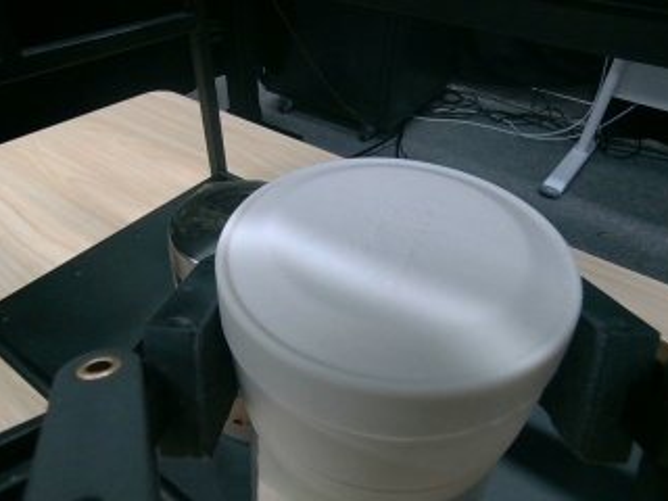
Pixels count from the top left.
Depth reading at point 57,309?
10.6 inches.
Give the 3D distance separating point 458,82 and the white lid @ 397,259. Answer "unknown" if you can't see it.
92.6 inches.
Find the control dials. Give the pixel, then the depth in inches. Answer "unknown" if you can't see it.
unknown
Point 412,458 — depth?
2.5 inches.
